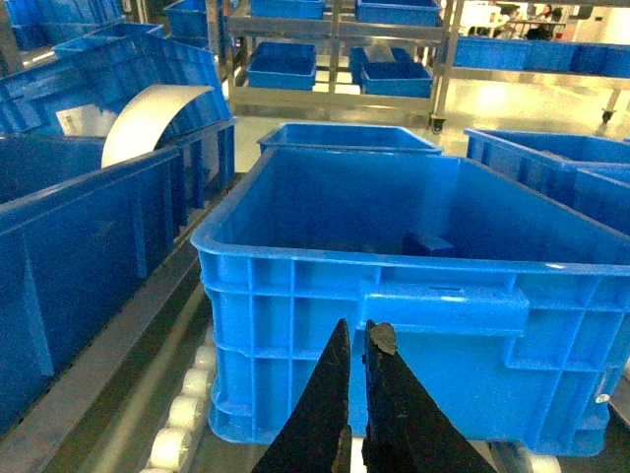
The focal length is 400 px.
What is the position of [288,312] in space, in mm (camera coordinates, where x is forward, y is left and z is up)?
(257, 22, -43)

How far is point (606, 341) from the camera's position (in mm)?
263

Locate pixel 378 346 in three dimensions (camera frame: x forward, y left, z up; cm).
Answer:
(8.7, -1.2, -2.2)

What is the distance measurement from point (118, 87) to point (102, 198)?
304 mm

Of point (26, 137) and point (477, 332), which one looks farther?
point (26, 137)

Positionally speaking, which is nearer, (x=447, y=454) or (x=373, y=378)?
(x=447, y=454)

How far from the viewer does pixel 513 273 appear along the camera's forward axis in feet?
0.788

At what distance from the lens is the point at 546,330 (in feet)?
0.868

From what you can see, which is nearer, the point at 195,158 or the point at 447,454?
the point at 447,454

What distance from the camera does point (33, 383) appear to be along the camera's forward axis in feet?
1.091

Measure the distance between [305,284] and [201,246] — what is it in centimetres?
6.7

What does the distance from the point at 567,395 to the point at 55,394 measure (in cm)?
39.1

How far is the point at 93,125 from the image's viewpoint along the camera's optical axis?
0.638 metres

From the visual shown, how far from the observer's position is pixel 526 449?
0.311 metres

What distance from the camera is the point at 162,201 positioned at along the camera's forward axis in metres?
0.574

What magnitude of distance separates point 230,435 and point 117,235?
0.892 ft

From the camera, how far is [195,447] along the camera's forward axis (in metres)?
0.315

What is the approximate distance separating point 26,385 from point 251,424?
19.2cm

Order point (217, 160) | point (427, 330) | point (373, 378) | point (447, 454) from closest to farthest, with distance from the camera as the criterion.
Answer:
point (447, 454), point (373, 378), point (427, 330), point (217, 160)

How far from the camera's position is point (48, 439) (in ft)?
0.905

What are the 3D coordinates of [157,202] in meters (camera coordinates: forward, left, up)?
(0.557, 0.232, 0.062)

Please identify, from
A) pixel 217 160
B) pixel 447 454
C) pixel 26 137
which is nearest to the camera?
pixel 447 454

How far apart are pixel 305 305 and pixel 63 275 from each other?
239 mm
